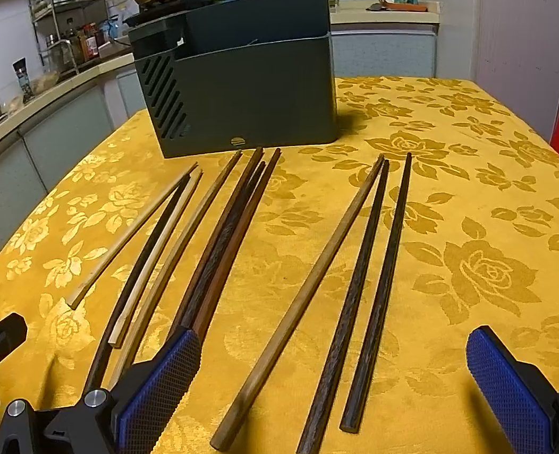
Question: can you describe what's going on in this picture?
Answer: a bunch of chopsticks, some pale and some dark, are laid out on a table with a shiny gold floral cloth. a dark container sits behind them, and there are counters and cabinets in the background. the gripper's fingers with blue textured pads show at the bottom.

Question: What's the distance from my viewpoint to the point at pixel (170,7)? Measure in millimeters.
Answer: 1000 mm

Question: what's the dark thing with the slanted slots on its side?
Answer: it's a dark plastic box-like container.

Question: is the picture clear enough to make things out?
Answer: yes, fairly sharp and well lit

